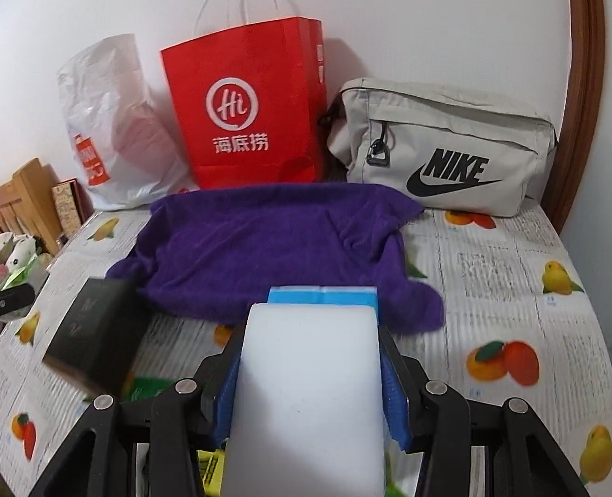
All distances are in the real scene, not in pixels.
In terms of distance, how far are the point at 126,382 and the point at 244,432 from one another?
245 millimetres

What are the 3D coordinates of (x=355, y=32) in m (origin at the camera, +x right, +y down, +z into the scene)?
(0.080, -0.360, 0.376)

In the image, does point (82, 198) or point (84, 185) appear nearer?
point (84, 185)

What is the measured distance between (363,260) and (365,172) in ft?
0.483

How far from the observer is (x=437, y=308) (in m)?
0.259

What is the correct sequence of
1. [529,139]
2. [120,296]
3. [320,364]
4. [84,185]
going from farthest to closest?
1. [84,185]
2. [529,139]
3. [120,296]
4. [320,364]

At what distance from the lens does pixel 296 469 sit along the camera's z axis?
6.4 centimetres

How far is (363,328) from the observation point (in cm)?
10.3

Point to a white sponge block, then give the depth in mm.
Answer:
[306,417], 77 mm

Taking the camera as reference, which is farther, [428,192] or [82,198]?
[82,198]

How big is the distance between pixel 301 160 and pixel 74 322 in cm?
36.9

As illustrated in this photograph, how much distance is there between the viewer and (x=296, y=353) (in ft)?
0.315

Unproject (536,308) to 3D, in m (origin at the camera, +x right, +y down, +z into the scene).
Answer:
(0.265, 0.067, 0.248)

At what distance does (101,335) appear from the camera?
0.211 meters

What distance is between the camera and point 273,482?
0.061 meters

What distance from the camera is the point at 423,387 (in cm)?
7.1

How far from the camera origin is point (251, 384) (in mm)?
86

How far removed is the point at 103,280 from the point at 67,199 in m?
0.729
